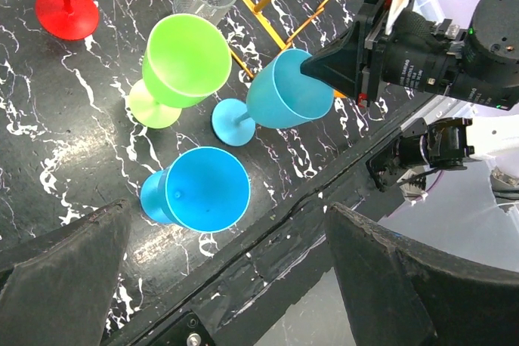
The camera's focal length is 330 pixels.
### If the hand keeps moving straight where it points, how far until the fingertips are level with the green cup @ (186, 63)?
Around 242 mm to go.

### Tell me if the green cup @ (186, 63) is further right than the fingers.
No

